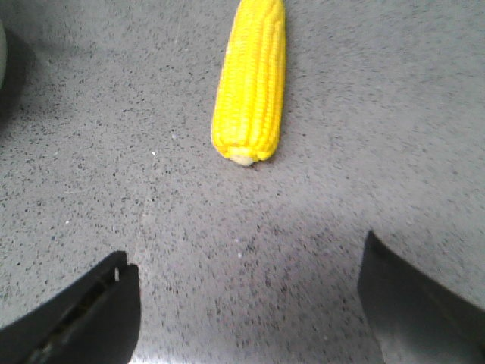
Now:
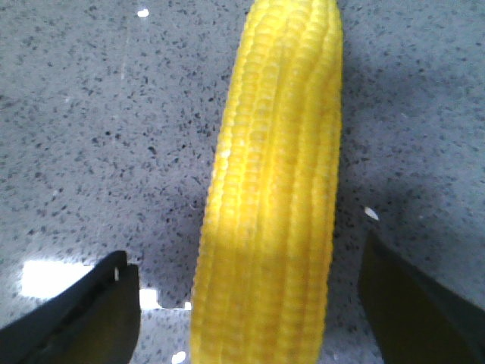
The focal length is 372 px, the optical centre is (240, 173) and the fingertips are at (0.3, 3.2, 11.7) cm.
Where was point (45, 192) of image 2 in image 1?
[133, 93]
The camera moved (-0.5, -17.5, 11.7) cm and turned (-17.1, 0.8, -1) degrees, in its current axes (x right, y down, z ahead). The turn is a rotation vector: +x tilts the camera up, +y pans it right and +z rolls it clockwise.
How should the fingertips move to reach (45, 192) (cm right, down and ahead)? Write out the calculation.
In image 1: (133, 93)
Lens distortion: small
With the camera's turn undone = (133, 93) rotated by (17.1, -0.8, 1) degrees = (117, -38)
Shift in y = -38 - 192 = -230 px
Pixels from centre = -38 - 173 = -211 px
Depth = (focal length · move down - pixels from centre · move ahead) / shift = (372 · (-17.5) - (-211) · 11.7) / (-230) = (-6510 - (-2468.7)) / (-230) = -4041.3 / (-230) = 17.6 cm
Right of the camera = (x - centre x) · depth / focal length = (45 - 240) · 17.6 / 372 = -9.2 cm
Down from the camera = (y - centre y) · depth / focal length = (192 - 173) · 17.6 / 372 = 0.9 cm
Offset = (right, down, depth) - fingertips = (-9.2, 0.9, 17.6) - (0.3, 3.2, 11.7) = (-9.5, -2.3, 5.9) cm
Would closing now pinch that exact spot? no
